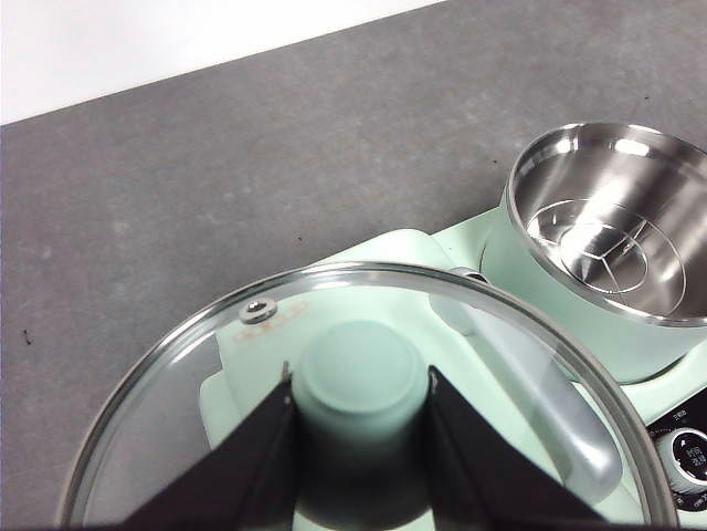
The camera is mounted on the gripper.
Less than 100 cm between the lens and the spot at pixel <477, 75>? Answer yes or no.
yes
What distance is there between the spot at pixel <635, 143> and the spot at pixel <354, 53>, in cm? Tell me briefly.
The spot at pixel <635, 143> and the spot at pixel <354, 53> are 38.5 cm apart.
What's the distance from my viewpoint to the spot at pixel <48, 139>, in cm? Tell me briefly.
In this image, the depth of the spot at pixel <48, 139> is roughly 52.0 cm.
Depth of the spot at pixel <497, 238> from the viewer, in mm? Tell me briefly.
In this image, the depth of the spot at pixel <497, 238> is roughly 333 mm.
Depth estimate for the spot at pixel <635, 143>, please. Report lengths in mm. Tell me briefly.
The range from the camera to the spot at pixel <635, 143> is 342 mm.
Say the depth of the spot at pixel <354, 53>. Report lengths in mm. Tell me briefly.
From the viewpoint of this photo, the spot at pixel <354, 53> is 622 mm away.
